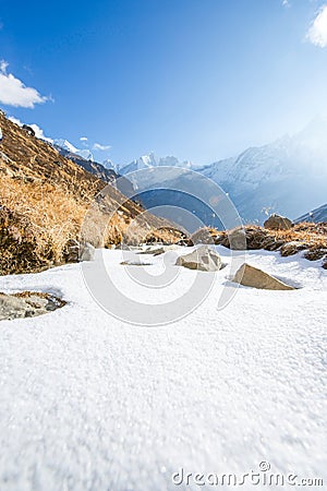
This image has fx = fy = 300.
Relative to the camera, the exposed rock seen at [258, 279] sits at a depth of 199 cm.
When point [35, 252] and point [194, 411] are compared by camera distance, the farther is point [35, 252].
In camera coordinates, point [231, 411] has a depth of 171 cm.
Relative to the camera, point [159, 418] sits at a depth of 171 cm.
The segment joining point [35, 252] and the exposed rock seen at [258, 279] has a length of 154 cm.
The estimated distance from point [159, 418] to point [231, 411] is 41 cm.
